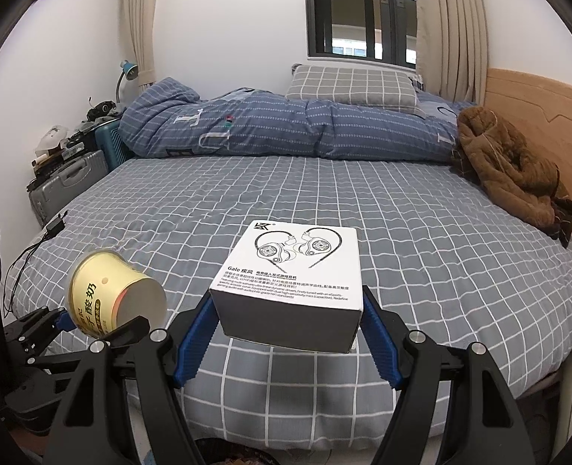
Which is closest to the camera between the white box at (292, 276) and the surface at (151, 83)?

white box at (292, 276)

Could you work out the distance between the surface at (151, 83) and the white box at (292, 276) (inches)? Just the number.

62.3

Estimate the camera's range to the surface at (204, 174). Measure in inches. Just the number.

29.5

